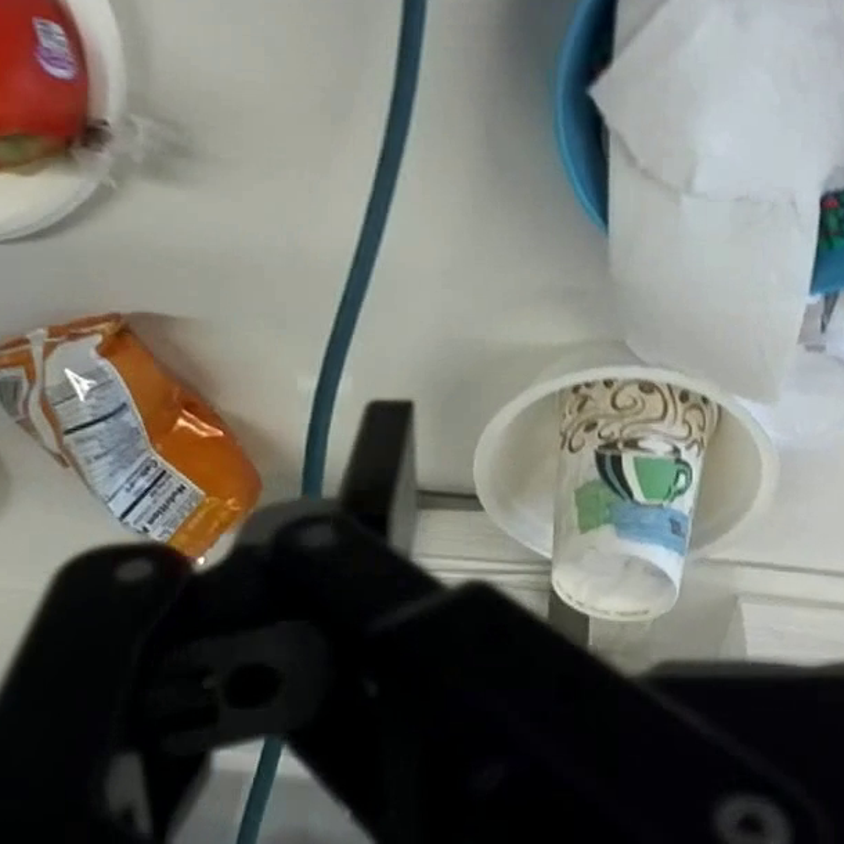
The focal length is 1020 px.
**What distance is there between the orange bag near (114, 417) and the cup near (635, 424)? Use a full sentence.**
In the real scene, the orange bag near (114, 417) and the cup near (635, 424) are separated by 270 millimeters, point to point.

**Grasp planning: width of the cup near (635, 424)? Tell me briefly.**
The cup near (635, 424) has a width of 68 millimeters.

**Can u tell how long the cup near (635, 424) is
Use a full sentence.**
At full length, the cup near (635, 424) measures close to 122 millimeters.

